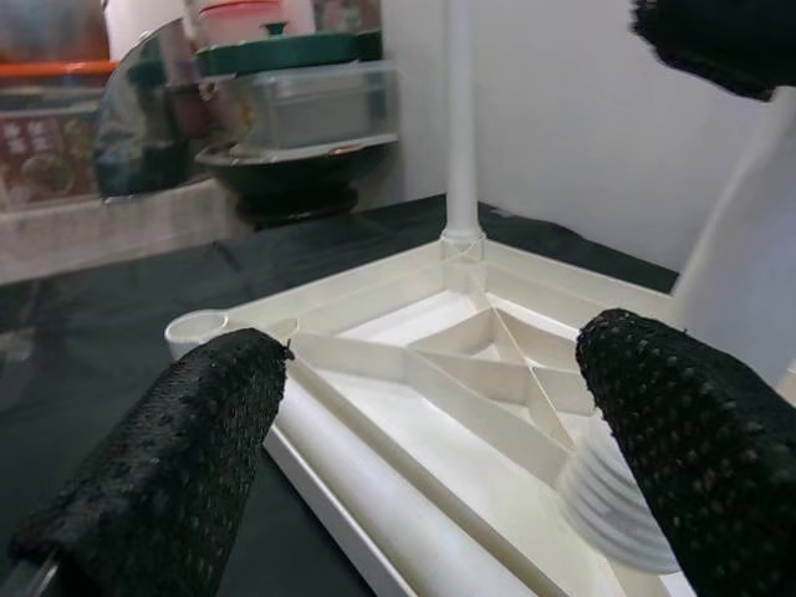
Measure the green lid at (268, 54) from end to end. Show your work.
Physical size ~ 28.3 cm
Endpoints: (199, 62), (356, 44)
Apparent size = sqrt((356 - 199)**2 + (62 - 44)**2) = 158 px
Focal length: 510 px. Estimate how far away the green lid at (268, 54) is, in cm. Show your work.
Distance from the camera = focal length * physical size / apparent size = 510 * 28.3 / 158 = 91.3 cm
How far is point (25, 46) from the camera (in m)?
1.005
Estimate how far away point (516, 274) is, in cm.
53.8
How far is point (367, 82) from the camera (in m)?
0.942
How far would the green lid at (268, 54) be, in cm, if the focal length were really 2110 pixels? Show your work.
Distance from the camera = focal length * physical size / apparent size = 2110 * 28.3 / 158 = 377.9 cm
